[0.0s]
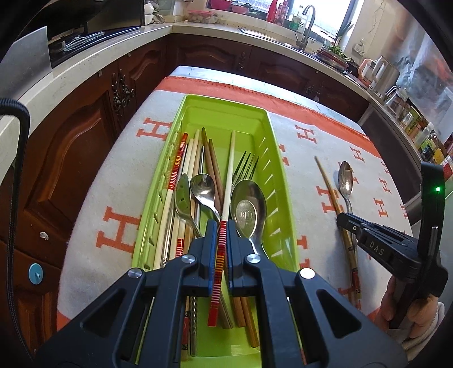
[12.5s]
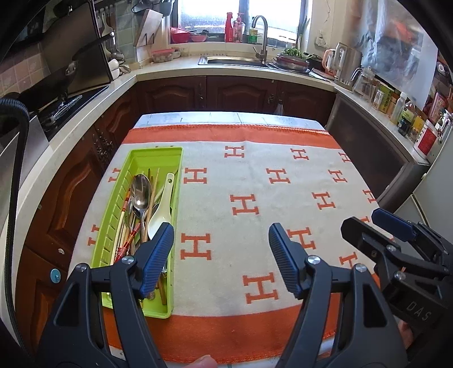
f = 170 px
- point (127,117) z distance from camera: 0.68 m.
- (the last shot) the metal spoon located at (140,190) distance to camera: 0.27 m.
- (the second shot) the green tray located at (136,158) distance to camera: 0.34 m.
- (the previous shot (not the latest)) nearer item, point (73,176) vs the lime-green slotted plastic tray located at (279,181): The lime-green slotted plastic tray located at (279,181).
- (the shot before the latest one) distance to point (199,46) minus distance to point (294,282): 0.51 m.
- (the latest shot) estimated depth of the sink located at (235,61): 0.95 m.
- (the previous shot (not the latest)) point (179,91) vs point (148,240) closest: Point (148,240).
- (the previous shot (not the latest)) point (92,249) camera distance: 0.12 m.
